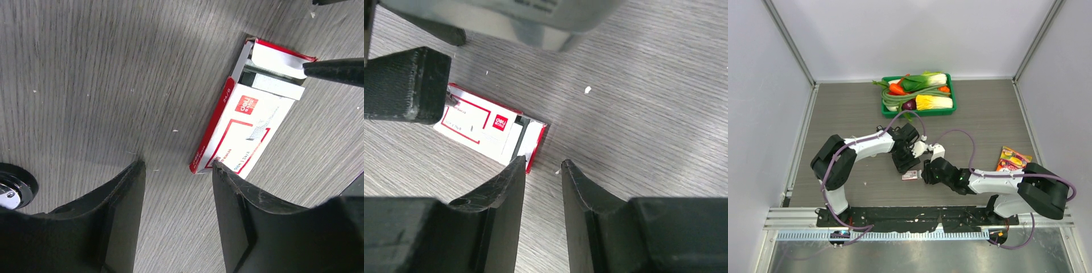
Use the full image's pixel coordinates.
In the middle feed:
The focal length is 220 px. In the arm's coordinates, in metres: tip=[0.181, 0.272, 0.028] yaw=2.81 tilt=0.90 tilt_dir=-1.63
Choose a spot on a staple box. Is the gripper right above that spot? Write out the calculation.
Staple box: at (486, 128)
Going straight down, the gripper lands at: (549, 160)
Gap right in the image: about -0.044 m
Gap up in the image: about 0.023 m
Image right, in the arm's axes = (cos(yaw), sin(yaw)) = (cos(2.81), sin(2.81)) = (-0.946, 0.326)
Image up, in the arm's axes = (-sin(yaw), cos(yaw)) = (-0.326, -0.946)
Move = gap right * image right + gap up * image up = -0.044 * (-0.946, 0.326) + 0.023 * (-0.326, -0.946) = (0.034, -0.036) m
Target = tip + move = (0.181, 0.272) + (0.034, -0.036) = (0.215, 0.236) m
Length of the move = sqrt(0.034^2 + (-0.036)^2) = 0.050 m
Lined up (within 0.02 m)? 0.050 >= 0.02, so no
